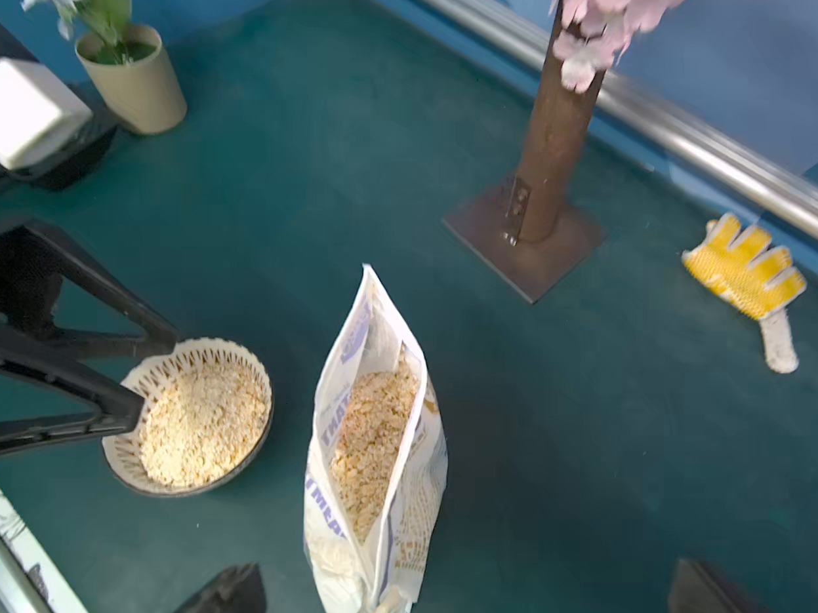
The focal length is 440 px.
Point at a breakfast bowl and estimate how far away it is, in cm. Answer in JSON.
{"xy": [205, 346], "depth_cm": 36.4}
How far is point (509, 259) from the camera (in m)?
0.514
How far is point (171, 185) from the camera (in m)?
0.513
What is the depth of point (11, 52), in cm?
17.2
